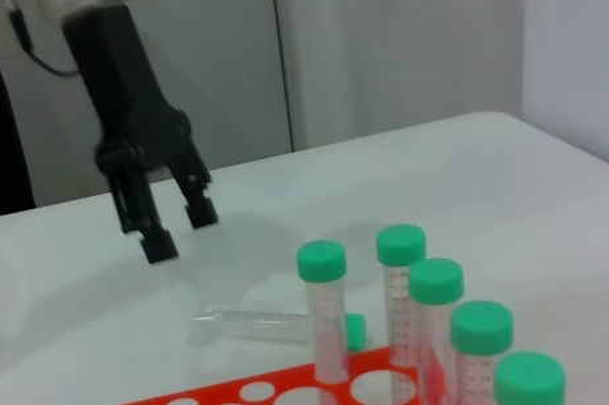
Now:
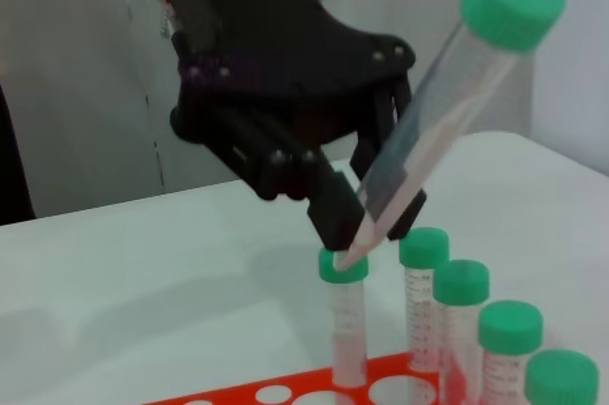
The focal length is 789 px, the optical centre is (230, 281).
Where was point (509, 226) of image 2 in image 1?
[497, 210]
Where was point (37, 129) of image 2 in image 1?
[32, 113]
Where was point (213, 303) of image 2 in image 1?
[203, 295]
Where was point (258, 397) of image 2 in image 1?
[241, 395]
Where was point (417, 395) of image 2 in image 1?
[399, 389]
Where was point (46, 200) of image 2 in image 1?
[45, 187]
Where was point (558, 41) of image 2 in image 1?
[548, 19]
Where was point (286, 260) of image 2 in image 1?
[276, 249]
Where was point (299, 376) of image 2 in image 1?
[283, 373]
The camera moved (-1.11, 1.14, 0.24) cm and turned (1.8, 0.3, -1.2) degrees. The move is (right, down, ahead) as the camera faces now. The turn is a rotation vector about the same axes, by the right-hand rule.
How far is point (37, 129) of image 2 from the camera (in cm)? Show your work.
In image 1: (32, 113)
Lens distortion: small
With the camera's turn undone = (32, 113) rotated by (-1.8, -0.3, 1.2) degrees = (32, 134)
Shift in x = 32 - 37 = -5 px, too small to triangulate
Depth ≈ 219.6 cm
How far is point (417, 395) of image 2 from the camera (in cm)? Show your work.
In image 1: (399, 389)
Lens distortion: small
With the camera's turn undone = (399, 389) rotated by (-1.8, -0.3, 1.2) degrees = (393, 418)
Shift in x = 393 - 417 = -24 px
Pixels from centre = 393 - 230 = 163 px
Depth = (focal length · move right - pixels from centre · move ahead) / shift = (789 · (-1.11) - 163 · 0.24) / (-24) = (-875.79 - 39.12) / (-24) = -914.91 / (-24) = 38.1 cm
